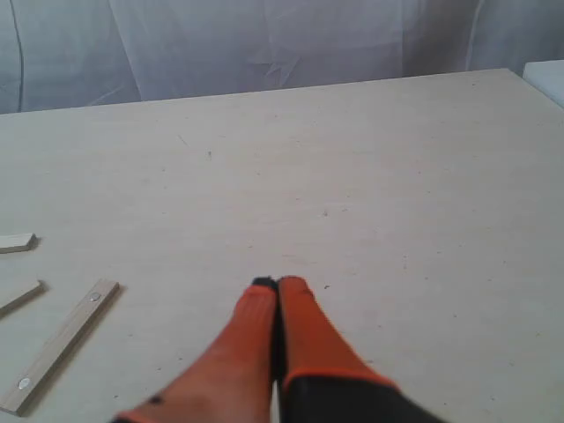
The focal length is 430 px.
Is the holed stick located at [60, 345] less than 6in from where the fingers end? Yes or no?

no

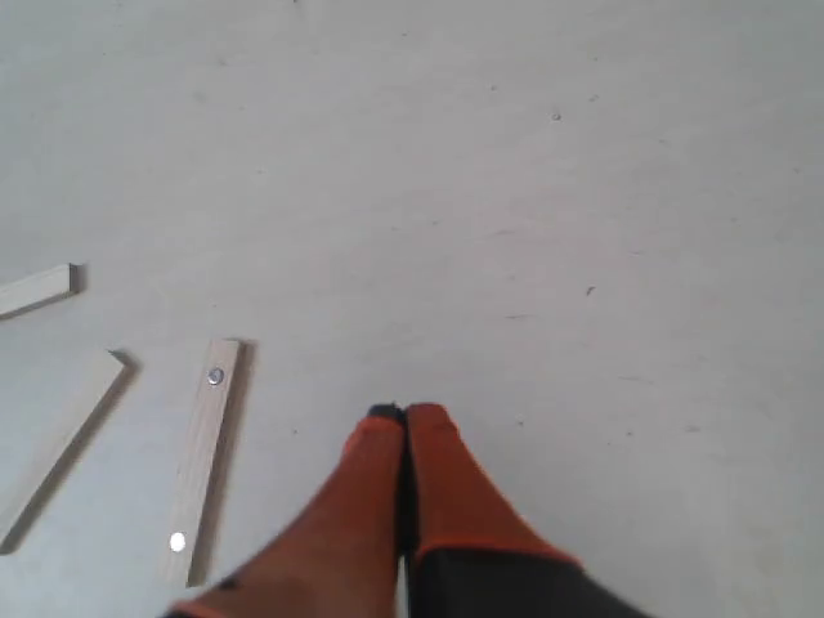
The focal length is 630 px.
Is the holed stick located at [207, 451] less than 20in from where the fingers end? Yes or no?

yes

